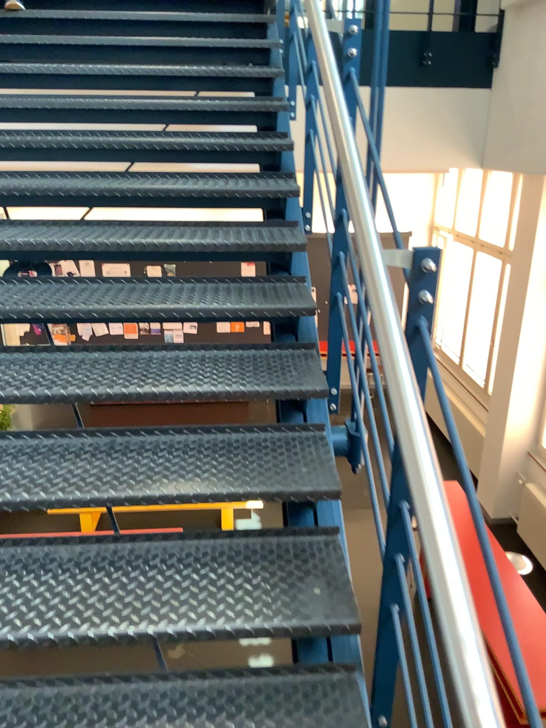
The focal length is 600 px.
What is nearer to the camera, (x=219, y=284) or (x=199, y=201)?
(x=219, y=284)

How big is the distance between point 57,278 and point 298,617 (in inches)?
56.8

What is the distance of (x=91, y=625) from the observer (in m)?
1.36

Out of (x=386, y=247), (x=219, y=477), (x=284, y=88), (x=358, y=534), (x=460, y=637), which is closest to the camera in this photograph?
(x=460, y=637)

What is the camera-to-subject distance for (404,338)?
1167 millimetres

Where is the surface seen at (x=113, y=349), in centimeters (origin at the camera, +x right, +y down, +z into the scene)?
(-53, -2, 203)

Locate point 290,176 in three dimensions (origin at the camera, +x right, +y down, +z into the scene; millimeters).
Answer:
(81, -802, 2695)

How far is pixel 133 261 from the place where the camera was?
223 cm

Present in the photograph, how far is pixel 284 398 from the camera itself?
6.24 feet

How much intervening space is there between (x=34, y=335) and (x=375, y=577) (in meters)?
1.34

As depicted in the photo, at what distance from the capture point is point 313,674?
1410mm

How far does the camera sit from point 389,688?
1.41m

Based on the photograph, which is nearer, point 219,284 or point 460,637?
point 460,637

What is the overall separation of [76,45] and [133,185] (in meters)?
1.47

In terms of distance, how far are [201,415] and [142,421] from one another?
18cm

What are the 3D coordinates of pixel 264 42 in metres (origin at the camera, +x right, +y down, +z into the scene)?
(-0.04, -1.79, 3.46)

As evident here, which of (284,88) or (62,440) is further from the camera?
(284,88)

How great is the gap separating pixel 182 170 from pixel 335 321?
4.05 feet

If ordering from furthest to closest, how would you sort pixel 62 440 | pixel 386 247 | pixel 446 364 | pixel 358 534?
pixel 62 440, pixel 358 534, pixel 386 247, pixel 446 364

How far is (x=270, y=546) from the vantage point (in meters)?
1.63

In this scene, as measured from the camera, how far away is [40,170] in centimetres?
263

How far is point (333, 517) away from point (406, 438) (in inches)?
39.2

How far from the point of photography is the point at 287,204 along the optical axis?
2.57m
